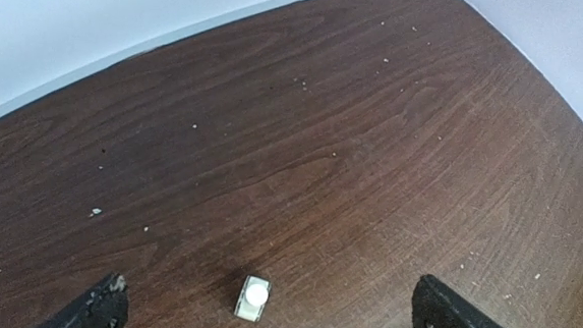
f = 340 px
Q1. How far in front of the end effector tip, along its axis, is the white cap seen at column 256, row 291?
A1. Estimated 10.3 centimetres.

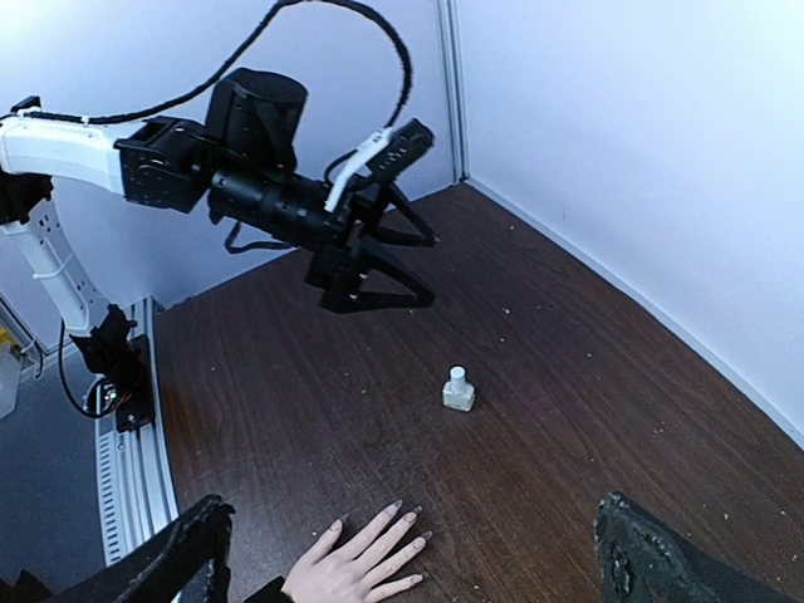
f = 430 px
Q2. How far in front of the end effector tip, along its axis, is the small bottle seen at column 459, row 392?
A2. Estimated 33.9 centimetres.

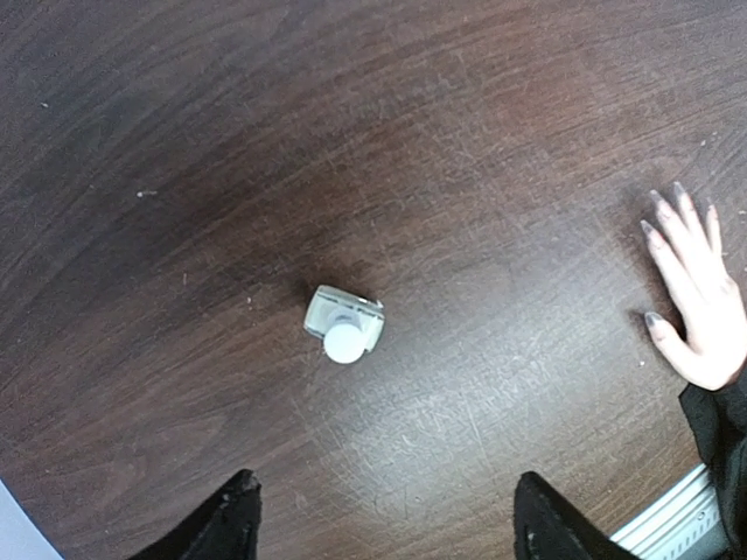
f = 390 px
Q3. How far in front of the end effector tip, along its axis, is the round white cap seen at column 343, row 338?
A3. Estimated 6.3 centimetres.

